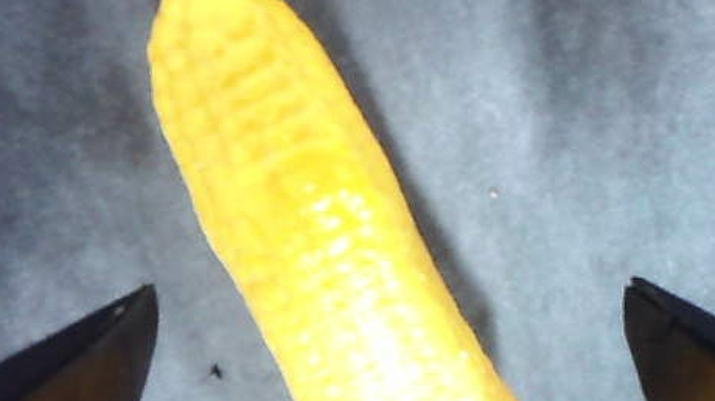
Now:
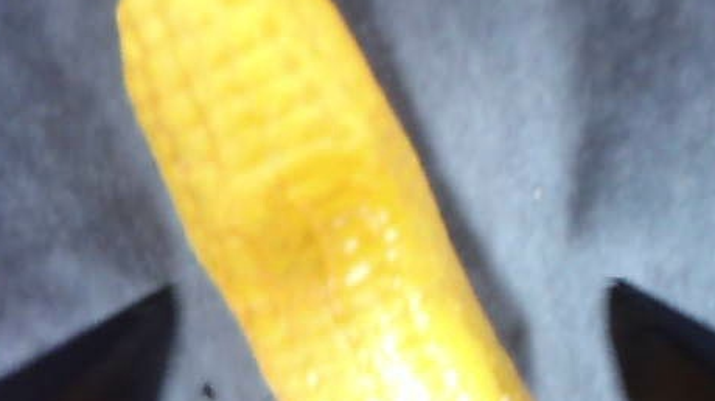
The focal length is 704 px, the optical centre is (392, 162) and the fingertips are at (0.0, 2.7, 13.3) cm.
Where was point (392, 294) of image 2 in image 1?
[367, 263]
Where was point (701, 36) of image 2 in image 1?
[623, 61]
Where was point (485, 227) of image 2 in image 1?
[450, 226]
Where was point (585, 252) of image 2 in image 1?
[537, 246]
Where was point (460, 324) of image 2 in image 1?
[425, 289]
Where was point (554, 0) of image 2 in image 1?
[498, 36]
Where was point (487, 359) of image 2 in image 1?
[448, 320]
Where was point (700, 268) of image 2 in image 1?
[637, 258]
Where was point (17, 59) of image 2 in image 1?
[62, 90]
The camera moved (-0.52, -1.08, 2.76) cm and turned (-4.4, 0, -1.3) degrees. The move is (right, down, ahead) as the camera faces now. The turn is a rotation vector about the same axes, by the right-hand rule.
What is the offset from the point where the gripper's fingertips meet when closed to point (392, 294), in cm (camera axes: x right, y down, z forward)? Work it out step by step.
Same point in image 1: (367, 263)
Lens distortion: small
Without the rotation = (367, 263) rotated by (4.4, 0, 1.3) degrees = (366, 208)
Shift in y = 208 - 294 = -86 px
Pixels from centre = 208 - 162 = 46 px
Depth = (focal length * move down - pixels from centre * move ahead) / shift = (704 * (-1.08) - 46 * 2.76) / (-86) = (-760.32 - 126.96) / (-86) = -887.28 / (-86) = 10.3 cm
Right of the camera = (x - centre x) * depth / focal length = (392 - 392) * 10.3 / 704 = 0.0 cm
Down from the camera = (y - centre y) * depth / focal length = (294 - 162) * 10.3 / 704 = 1.9 cm
Offset = (right, down, depth) - fingertips = (0.0, 1.9, 10.3) - (0.0, 2.7, 13.3) = (0.0, -0.8, -3.0) cm
Between the fingers? maybe
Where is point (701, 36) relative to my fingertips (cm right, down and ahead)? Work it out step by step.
Same point in image 1: (623, 61)
Lens distortion: small
Without the rotation = (623, 61) rotated by (4.4, 0, 1.3) degrees = (629, 10)
Shift in x = 629 - 701 = -72 px
Pixels from centre = 629 - 392 = 237 px
Depth = (focal length * move right - pixels from centre * move ahead) / shift = (704 * (-0.52) - 237 * 2.76) / (-72) = (-366.08 - 654.12) / (-72) = -1020.2 / (-72) = 14.2 cm
Right of the camera = (x - centre x) * depth / focal length = (701 - 392) * 14.2 / 704 = 6.2 cm
Down from the camera = (y - centre y) * depth / focal length = (36 - 162) * 14.2 / 704 = -2.5 cm
Offset = (right, down, depth) - fingertips = (6.2, -2.5, 14.2) - (0.0, 2.7, 13.3) = (6.2, -5.2, 0.9) cm
Between the fingers? no
